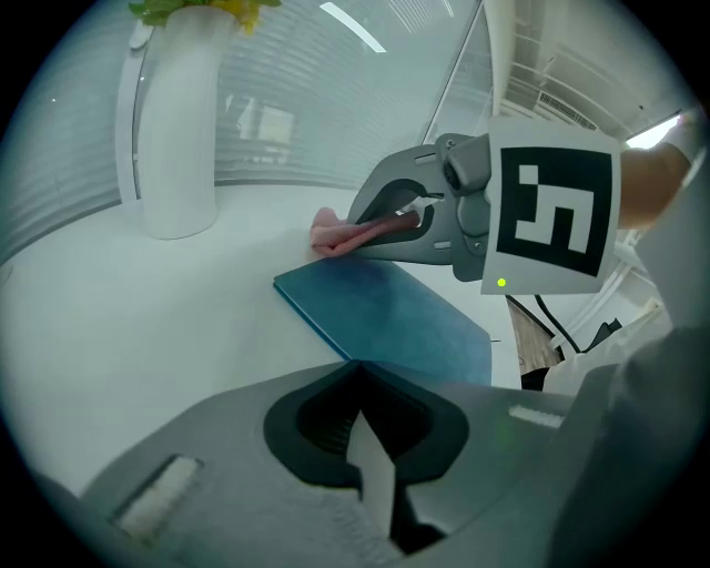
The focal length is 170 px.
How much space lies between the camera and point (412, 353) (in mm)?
131

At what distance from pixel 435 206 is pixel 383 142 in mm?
660

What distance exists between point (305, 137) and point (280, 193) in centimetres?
19.2

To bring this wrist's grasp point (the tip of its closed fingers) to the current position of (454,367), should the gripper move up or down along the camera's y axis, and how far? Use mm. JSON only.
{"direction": "down", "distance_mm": 26}

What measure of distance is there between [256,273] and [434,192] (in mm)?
170

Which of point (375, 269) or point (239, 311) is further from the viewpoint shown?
point (375, 269)

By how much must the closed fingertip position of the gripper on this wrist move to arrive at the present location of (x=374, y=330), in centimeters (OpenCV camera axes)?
(1.0, -1.3, 2.9)

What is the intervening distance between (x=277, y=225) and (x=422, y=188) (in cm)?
19.7

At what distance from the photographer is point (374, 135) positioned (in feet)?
1.64

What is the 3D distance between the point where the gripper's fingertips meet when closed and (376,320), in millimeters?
44

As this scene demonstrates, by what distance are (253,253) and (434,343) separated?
210 millimetres

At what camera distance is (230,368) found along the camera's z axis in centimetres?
8.4

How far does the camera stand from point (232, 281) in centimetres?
13.1

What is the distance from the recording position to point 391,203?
158 millimetres

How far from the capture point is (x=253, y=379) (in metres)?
0.09

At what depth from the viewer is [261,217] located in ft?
0.75

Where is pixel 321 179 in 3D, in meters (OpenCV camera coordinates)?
(-0.102, -0.329, 0.479)

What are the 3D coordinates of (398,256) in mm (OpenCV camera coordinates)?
(43, -24, 155)

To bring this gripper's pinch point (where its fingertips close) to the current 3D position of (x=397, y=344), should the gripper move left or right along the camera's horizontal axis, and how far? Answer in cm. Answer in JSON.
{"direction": "right", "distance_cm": 3.0}

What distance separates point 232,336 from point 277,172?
1.437 ft

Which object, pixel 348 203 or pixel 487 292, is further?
pixel 348 203

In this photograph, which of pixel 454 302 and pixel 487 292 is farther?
pixel 454 302

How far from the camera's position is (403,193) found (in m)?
0.15

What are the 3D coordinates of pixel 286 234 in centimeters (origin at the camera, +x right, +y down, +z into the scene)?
(-9.1, -6.6, 21.7)

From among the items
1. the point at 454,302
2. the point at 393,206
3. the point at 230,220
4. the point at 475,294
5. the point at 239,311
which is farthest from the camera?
the point at 475,294

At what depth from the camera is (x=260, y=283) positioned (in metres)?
0.14

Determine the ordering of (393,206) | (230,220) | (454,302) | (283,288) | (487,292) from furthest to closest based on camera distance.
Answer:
(454,302)
(230,220)
(393,206)
(283,288)
(487,292)
